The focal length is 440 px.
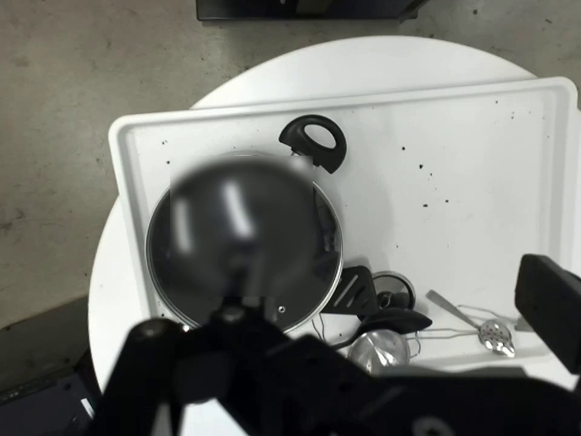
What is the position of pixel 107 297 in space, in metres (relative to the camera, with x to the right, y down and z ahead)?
(-0.286, 0.125, 0.711)

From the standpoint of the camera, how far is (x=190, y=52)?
1344mm

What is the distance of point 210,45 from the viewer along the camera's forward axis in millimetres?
1337

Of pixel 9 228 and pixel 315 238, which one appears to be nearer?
pixel 315 238

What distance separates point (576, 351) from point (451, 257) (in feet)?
1.77

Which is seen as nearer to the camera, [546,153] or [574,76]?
[546,153]

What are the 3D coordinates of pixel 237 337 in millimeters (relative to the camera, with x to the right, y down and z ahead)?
(-13, 29, 107)

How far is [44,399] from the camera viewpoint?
3.856ft

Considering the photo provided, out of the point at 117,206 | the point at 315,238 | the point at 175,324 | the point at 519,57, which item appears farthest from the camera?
the point at 519,57

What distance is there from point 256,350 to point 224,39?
136.5 cm

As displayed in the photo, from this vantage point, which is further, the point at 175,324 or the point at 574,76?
the point at 574,76

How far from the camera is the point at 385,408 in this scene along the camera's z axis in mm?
76

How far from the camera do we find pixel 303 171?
0.56 metres

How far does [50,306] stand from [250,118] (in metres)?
1.26

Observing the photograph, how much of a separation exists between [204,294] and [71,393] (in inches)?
31.79

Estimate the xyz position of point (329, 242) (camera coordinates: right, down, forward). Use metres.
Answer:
(0.051, 0.032, 0.569)

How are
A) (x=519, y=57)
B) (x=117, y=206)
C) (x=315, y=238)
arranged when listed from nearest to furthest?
(x=315, y=238)
(x=117, y=206)
(x=519, y=57)

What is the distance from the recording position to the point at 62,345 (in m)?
1.28

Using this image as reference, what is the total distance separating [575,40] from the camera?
1.30 metres

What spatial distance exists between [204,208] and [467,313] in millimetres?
417

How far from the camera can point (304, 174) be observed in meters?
0.56

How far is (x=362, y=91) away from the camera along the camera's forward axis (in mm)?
602

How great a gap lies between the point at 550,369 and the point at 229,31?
1.18 m
